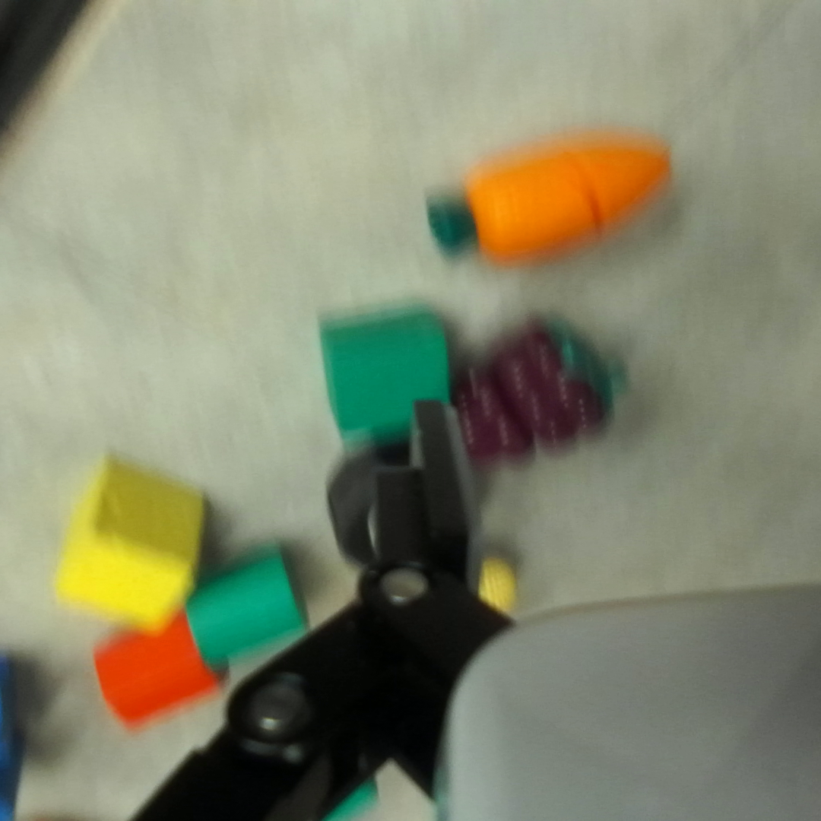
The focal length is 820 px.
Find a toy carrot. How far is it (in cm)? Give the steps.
Pixel: (552, 192)
Edges: (434, 236), (669, 157)
Size in pixels = √((669 - 434)² + (236 - 157)²) = 248 px
True size ≈ 7.9 cm
Distance from the camera = focal length · true size / size in pixels = 820 · 7.9 / 248 = 26.1 cm
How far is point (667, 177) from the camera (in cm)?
26.5
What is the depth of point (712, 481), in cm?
37.9
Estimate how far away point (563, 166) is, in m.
0.252
